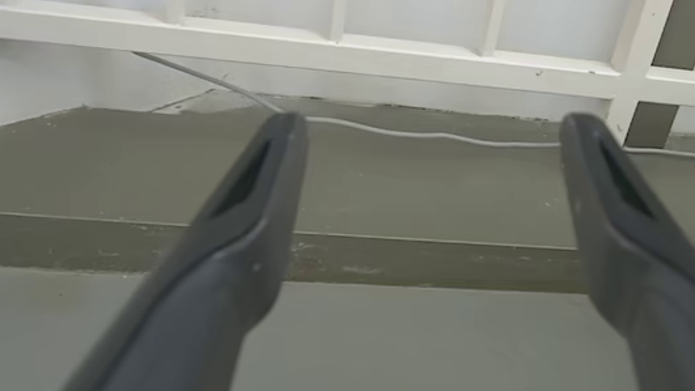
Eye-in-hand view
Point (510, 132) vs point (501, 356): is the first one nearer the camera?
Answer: no
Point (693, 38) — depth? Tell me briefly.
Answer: It's about 94.6cm away.
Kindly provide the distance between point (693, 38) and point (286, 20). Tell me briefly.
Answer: About 64.9cm apart.
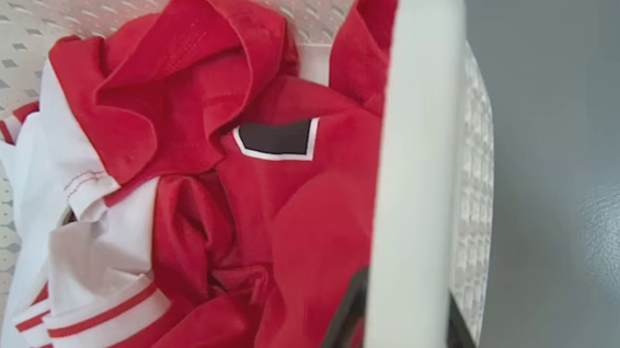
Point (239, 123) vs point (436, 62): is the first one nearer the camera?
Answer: no
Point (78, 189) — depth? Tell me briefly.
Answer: It's about 23.7cm away.
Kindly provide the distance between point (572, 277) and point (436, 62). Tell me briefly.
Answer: About 15.6cm apart.
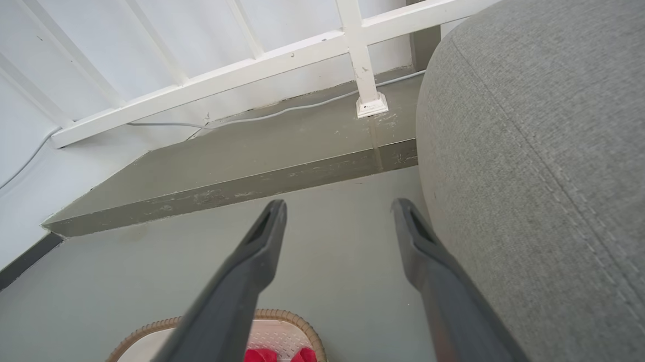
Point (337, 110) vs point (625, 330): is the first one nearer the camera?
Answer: no
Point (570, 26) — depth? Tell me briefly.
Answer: It's about 15.8cm away.
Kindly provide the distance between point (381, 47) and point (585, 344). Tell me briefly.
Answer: About 78.6cm apart.
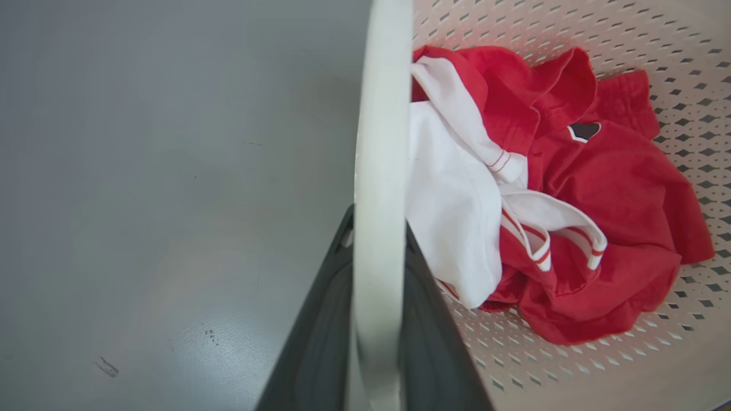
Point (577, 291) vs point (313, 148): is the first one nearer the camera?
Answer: yes
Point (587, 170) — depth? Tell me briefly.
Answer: It's about 20.6cm away.
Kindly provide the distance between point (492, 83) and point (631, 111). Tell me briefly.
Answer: About 13.1cm apart.
